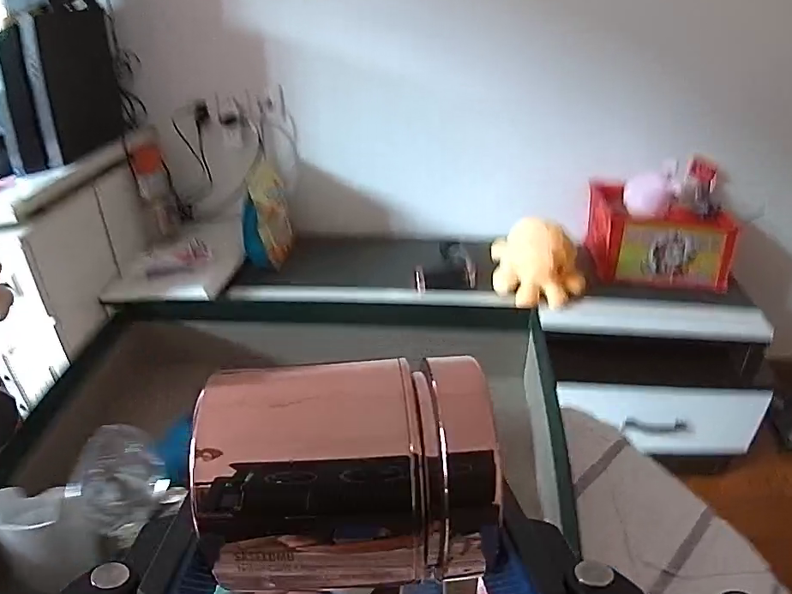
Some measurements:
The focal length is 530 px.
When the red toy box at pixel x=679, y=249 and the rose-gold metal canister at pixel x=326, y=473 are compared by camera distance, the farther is the red toy box.
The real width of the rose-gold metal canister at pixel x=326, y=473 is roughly 5.5 centimetres.
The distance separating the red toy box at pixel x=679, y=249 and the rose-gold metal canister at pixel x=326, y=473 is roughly 113.1 centimetres.
